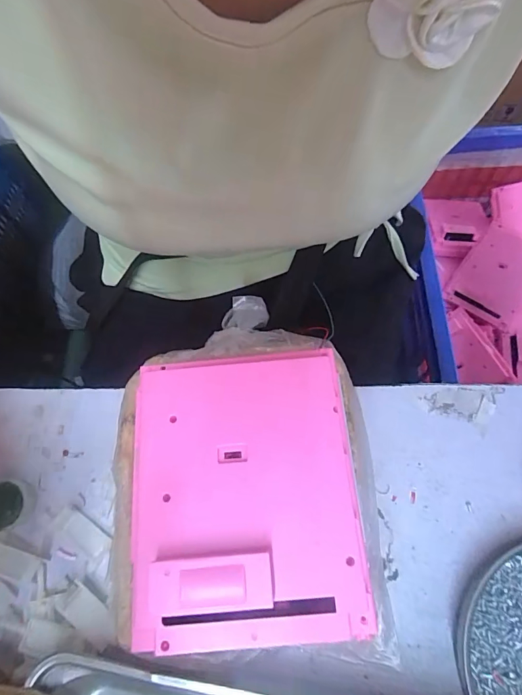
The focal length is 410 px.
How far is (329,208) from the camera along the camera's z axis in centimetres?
24.3

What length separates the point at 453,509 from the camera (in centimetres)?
27.7

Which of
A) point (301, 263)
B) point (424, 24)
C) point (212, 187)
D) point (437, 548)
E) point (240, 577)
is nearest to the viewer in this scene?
point (424, 24)

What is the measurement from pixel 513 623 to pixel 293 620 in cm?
13.6

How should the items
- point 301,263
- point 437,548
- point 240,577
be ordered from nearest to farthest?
point 240,577
point 437,548
point 301,263

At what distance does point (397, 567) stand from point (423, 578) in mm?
17

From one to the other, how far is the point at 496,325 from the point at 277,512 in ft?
2.196

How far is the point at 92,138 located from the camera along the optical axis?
20.2 cm

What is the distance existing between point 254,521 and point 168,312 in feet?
0.737

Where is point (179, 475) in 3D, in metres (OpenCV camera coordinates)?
(-0.047, 0.073, 0.234)

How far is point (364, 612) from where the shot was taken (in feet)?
0.705

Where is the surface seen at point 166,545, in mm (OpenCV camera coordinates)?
(-51, 106, 219)

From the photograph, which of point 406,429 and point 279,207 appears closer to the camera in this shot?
point 279,207

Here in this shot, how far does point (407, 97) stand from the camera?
0.210 m

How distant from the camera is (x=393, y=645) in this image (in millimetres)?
219

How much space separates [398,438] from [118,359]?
0.253 m

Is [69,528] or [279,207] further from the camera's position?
[69,528]

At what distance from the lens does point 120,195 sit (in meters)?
0.226

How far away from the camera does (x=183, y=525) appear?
22.3 cm

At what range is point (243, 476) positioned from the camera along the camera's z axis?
0.233 meters

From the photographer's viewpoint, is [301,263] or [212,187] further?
[301,263]

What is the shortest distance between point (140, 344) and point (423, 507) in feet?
0.887

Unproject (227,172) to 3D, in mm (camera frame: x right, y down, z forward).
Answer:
(-19, -97, 227)
